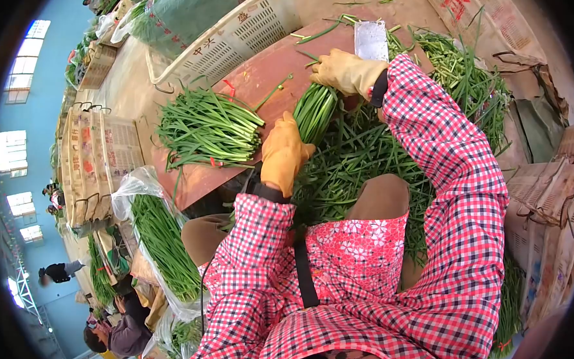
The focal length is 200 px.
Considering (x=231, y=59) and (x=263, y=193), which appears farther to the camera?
(x=231, y=59)

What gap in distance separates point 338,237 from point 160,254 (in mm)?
742

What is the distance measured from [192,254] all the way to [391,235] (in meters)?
0.459

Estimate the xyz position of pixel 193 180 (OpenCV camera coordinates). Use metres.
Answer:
(-0.281, 0.002, 0.554)

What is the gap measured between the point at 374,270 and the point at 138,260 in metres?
1.349

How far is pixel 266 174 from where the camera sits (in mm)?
340

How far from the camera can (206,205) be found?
2.608ft

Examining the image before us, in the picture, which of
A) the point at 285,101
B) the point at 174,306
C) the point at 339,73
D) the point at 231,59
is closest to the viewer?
the point at 339,73

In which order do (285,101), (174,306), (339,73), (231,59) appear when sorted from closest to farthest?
(339,73) < (285,101) < (174,306) < (231,59)

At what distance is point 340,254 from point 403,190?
0.576 ft

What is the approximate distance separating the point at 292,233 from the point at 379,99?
440mm

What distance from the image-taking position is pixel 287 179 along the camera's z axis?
12.57 inches

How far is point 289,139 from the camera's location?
34.9 cm

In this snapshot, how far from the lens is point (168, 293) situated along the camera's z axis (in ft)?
1.998

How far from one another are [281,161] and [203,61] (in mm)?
645

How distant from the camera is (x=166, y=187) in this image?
1.978ft

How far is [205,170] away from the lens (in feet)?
1.764

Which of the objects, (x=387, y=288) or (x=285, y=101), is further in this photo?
(x=285, y=101)

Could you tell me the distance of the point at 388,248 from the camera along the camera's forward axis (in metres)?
0.324

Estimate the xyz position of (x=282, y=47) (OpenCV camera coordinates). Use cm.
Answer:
(-1.4, -35.3, 44.6)

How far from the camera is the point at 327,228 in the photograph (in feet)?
1.468

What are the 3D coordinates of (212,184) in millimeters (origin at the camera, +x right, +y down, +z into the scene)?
(-211, 13, 538)

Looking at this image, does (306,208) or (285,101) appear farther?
(306,208)
